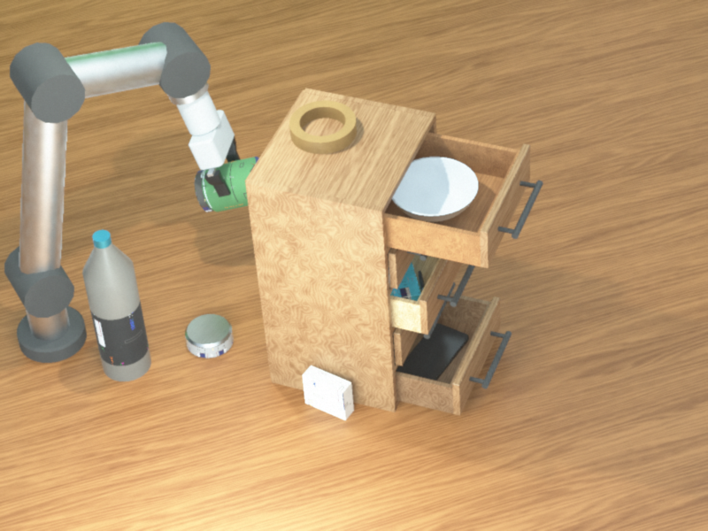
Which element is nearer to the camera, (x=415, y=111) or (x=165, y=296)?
(x=415, y=111)

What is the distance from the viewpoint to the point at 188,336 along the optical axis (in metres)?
3.455

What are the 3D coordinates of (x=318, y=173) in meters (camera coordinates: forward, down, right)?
(3.100, -0.149, -0.058)

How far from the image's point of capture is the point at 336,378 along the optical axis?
10.851ft

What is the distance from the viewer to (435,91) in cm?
398.4

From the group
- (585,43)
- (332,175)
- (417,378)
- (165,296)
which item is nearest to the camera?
(332,175)

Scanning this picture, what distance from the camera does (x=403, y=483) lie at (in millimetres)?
3222

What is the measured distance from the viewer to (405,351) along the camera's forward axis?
3.280 metres

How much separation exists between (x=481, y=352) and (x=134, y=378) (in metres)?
0.618

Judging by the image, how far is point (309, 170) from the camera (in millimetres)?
3106

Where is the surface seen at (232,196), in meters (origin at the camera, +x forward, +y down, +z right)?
(3.460, -0.125, -0.218)

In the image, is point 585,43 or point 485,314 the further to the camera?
point 585,43

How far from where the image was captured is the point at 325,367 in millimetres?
3328

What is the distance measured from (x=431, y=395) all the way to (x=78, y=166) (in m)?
0.988

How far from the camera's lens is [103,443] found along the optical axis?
3.327 meters

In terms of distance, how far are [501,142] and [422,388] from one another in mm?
737

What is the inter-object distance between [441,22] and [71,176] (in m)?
0.882

